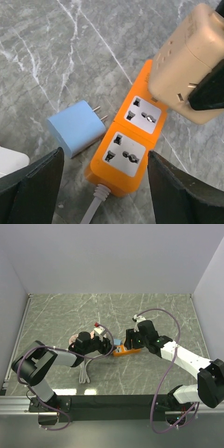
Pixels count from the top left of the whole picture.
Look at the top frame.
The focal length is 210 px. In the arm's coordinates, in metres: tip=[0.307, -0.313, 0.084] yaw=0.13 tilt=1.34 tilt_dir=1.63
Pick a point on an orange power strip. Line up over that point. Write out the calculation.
Orange power strip: pixel (130, 140)
Where the gripper would land: (94, 169)
Gap right in the picture ~ 0.034 m
Gap up in the picture ~ 0.031 m
Picture right, in the arm's axes = (cos(yaw), sin(yaw)) = (cos(0.13), sin(0.13)) = (0.992, 0.130)
Picture up, in the arm's axes = (-sin(yaw), cos(yaw)) = (-0.130, 0.992)
Move = gap right * picture right + gap up * picture up = 0.034 * (0.992, 0.130) + 0.031 * (-0.130, 0.992) = (0.030, 0.035) m
Goal = tip + move = (0.307, -0.313) + (0.030, 0.035) = (0.337, -0.278) m
Distance to move = sqrt(0.030**2 + 0.035**2) = 0.046 m
Lined up to begin with (within 0.02 m)? 0.046 >= 0.02, so no
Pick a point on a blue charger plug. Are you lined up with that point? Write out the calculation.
Blue charger plug: pixel (75, 127)
Where the gripper would land: (94, 169)
Gap right in the picture ~ -0.019 m
Gap up in the picture ~ 0.038 m
Picture right, in the arm's axes = (cos(yaw), sin(yaw)) = (cos(0.13), sin(0.13)) = (0.992, 0.130)
Picture up, in the arm's axes = (-sin(yaw), cos(yaw)) = (-0.130, 0.992)
Move = gap right * picture right + gap up * picture up = -0.019 * (0.992, 0.130) + 0.038 * (-0.130, 0.992) = (-0.024, 0.035) m
Goal = tip + move = (0.307, -0.313) + (-0.024, 0.035) = (0.283, -0.278) m
Distance to move = sqrt((-0.024)**2 + 0.035**2) = 0.042 m
Lined up (within 0.02 m)? 0.042 >= 0.02, so no
